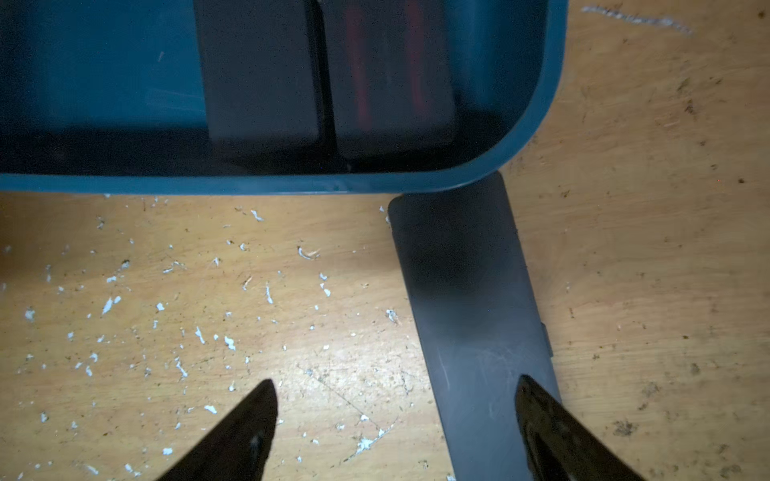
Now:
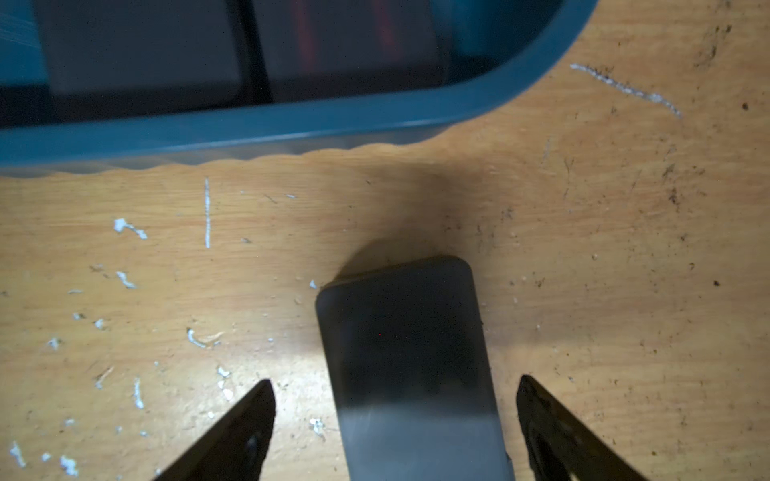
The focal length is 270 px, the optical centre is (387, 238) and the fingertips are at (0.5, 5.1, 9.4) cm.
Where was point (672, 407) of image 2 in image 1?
[701, 296]
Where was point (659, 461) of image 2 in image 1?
[691, 345]
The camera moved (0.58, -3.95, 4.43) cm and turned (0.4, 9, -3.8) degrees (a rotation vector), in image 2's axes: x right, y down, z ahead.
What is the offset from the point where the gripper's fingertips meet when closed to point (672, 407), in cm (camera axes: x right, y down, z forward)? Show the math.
In image 1: (701, 296)
Lens distortion: small
Corrected for the turn = (701, 296) rotated by (-0.4, -9, 3.8) degrees = (613, 306)
Shift in y = 306 − 407 = -101 px
Pixels from centre = 306 − 238 = 68 px
Depth = (focal length × move down − pixels from centre × move ahead) ÷ shift = (270 × (-3.95) − 68 × 4.43) ÷ (-101) = (-1066.5 − 301.24) ÷ (-101) = -1367.74 ÷ (-101) = 13.5 cm
Right of the camera ≈ 14.3 cm
Down from the camera ≈ 7.9 cm
Offset = (right, down, depth) − fingertips = (14.3, 7.9, 13.5) − (0.5, 5.1, 9.4) = (13.8, 2.8, 4.1) cm
Would closing now pinch that exact spot? no
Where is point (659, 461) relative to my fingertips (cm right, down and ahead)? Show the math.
In image 1: (691, 345)
Lens distortion: small
Corrected for the turn = (691, 345) rotated by (-0.4, -9, 3.8) degrees = (603, 348)
Shift in y = 348 − 461 = -113 px
Pixels from centre = 348 − 238 = 110 px
Depth = (focal length × move down − pixels from centre × move ahead) ÷ shift = (270 × (-3.95) − 110 × 4.43) ÷ (-113) = (-1066.5 − 487.3) ÷ (-113) = -1553.8 ÷ (-113) = 13.8 cm
Right of the camera ≈ 13.9 cm
Down from the camera ≈ 10.7 cm
Offset = (right, down, depth) − fingertips = (13.9, 10.7, 13.8) − (0.5, 5.1, 9.4) = (13.4, 5.6, 4.4) cm
Would closing now pinch that exact spot? no
